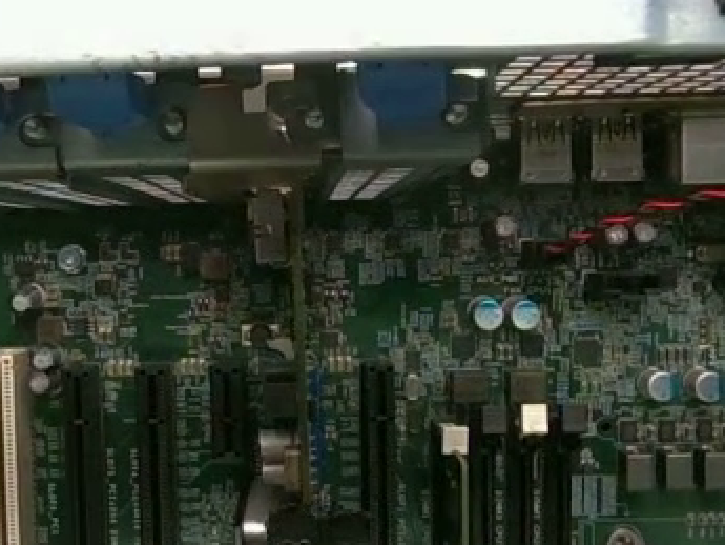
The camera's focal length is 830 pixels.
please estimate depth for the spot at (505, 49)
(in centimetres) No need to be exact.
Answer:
Approx. 8 cm.
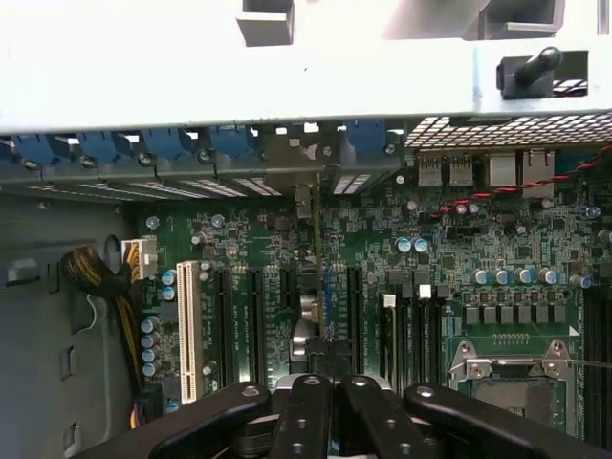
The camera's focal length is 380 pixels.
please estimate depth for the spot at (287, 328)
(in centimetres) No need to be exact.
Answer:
Approx. 24 cm.
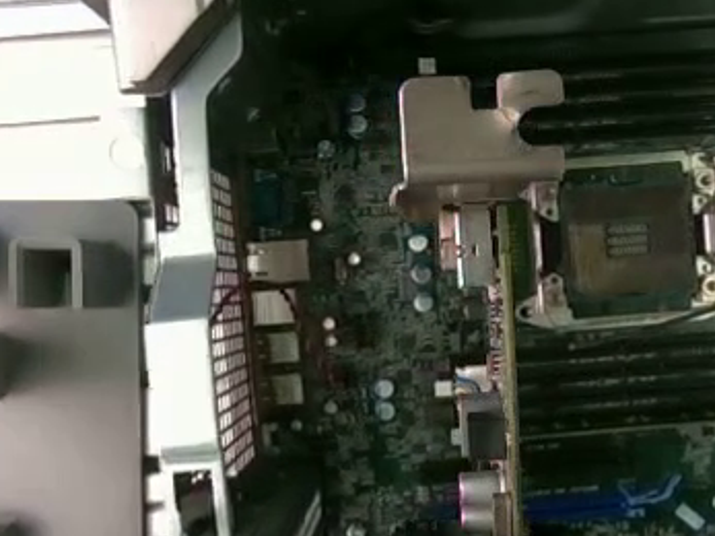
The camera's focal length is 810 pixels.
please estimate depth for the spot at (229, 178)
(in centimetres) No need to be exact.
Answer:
Approx. 33 cm.
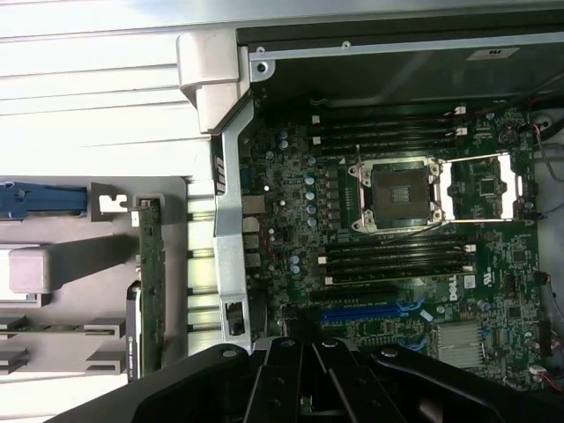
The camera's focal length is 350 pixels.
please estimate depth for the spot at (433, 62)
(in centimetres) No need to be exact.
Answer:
Approx. 24 cm.
